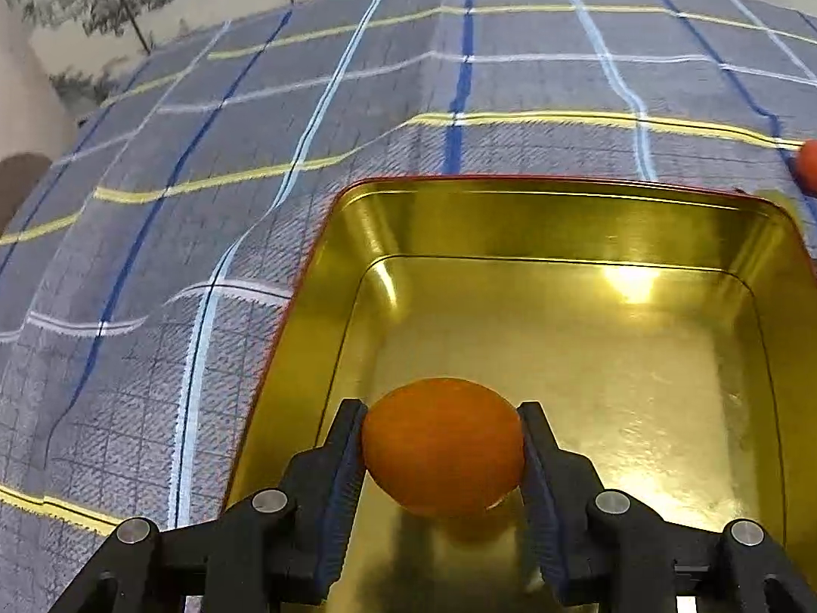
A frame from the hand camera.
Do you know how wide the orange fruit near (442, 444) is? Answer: 0.036 m
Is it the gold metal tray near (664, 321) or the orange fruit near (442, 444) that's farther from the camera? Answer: the gold metal tray
